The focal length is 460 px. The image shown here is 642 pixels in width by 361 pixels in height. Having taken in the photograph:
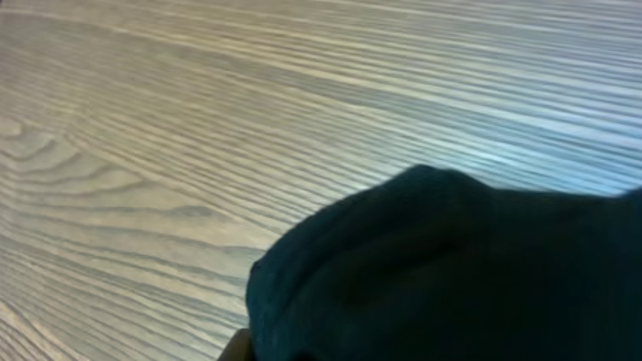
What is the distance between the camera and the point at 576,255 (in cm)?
21.7

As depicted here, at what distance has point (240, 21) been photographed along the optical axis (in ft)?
0.933

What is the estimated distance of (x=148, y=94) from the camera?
0.975 feet

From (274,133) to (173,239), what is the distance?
3.50 inches

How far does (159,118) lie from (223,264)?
10.7 centimetres

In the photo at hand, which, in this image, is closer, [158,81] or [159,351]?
[159,351]

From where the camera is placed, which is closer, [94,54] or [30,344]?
[30,344]

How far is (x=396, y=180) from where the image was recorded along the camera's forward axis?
0.778 feet

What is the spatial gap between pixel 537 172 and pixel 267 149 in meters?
0.136

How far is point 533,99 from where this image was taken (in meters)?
0.226

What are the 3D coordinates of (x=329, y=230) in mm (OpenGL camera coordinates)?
(4, -26, -243)

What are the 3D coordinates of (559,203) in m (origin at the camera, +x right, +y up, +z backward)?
(0.104, -0.010, -0.216)

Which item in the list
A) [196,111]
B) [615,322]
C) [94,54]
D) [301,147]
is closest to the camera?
[615,322]

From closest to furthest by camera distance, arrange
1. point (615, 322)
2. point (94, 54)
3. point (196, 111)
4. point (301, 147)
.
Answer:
point (615, 322) < point (301, 147) < point (196, 111) < point (94, 54)

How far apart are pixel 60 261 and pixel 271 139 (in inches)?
6.76

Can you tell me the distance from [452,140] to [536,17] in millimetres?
70

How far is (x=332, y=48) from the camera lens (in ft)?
0.858

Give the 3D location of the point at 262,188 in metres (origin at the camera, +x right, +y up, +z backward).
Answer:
(-0.033, -0.005, -0.259)

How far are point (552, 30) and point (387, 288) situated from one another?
14.4cm

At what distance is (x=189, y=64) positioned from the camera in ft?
0.954

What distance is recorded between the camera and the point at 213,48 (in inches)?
11.29

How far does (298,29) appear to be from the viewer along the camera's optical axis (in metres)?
0.270

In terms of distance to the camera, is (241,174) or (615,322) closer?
(615,322)
